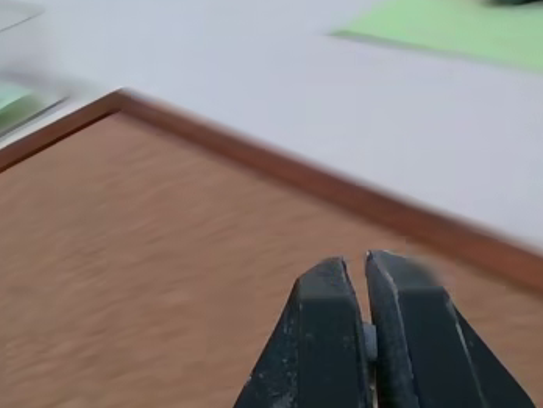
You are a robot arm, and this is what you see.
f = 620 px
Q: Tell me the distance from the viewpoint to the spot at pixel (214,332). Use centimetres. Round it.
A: approx. 20 cm
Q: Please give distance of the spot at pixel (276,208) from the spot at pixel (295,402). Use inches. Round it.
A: approx. 8 in
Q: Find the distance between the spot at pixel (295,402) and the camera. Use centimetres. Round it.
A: approx. 6 cm
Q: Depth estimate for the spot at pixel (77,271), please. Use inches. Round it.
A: approx. 9 in
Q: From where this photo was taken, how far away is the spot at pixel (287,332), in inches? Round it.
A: approx. 3 in
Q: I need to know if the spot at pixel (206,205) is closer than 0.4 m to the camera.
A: yes
